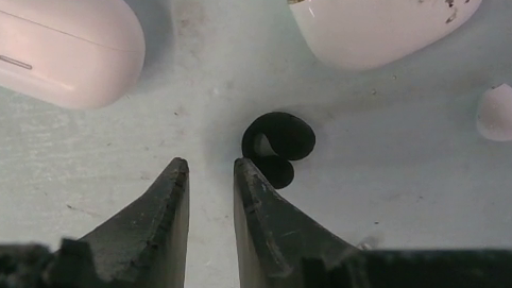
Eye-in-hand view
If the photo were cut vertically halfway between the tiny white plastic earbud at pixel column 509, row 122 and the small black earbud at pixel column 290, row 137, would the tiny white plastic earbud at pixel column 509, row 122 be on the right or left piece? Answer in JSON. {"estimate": "right"}
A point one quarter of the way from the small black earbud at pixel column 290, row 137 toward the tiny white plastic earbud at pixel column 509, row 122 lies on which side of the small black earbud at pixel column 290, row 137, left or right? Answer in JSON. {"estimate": "right"}
